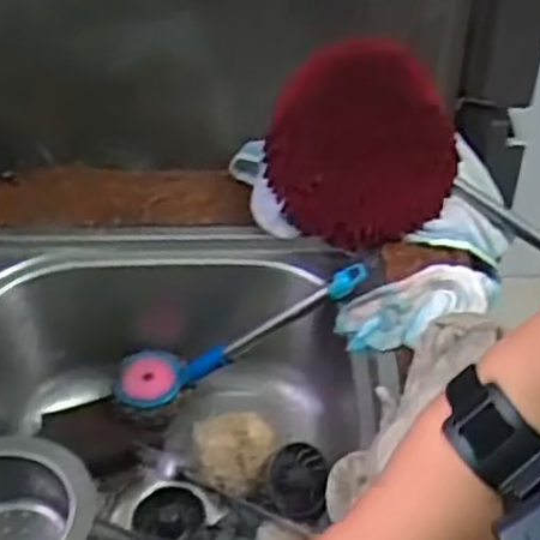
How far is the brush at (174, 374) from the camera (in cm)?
76.1
